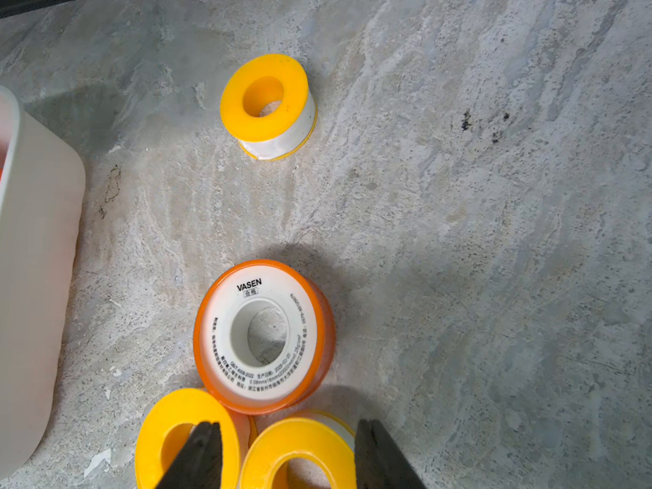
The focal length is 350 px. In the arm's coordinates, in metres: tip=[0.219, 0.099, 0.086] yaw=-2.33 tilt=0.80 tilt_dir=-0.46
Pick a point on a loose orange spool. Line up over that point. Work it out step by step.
Loose orange spool: at (264, 335)
Where the gripper would land: (331, 403)
Gap right in the picture ≈ -0.036 m
Gap up in the picture ≈ 0.031 m
Picture right, in the arm's axes = (cos(yaw), sin(yaw)) = (cos(-2.33), sin(-2.33)) = (-0.688, -0.725)
Picture up, in the arm's axes = (-sin(yaw), cos(yaw)) = (0.725, -0.688)
Move = gap right × picture right + gap up × picture up = -0.036 × (-0.688, -0.725) + 0.031 × (0.725, -0.688) = (0.047, 0.005) m
Target = tip + move = (0.219, 0.099) + (0.047, 0.005) = (0.266, 0.104) m
Distance to move = √(0.047² + 0.005²) = 0.047 m
Lined up before the move (within 0.02 m)? 0.047 ≥ 0.02, so no
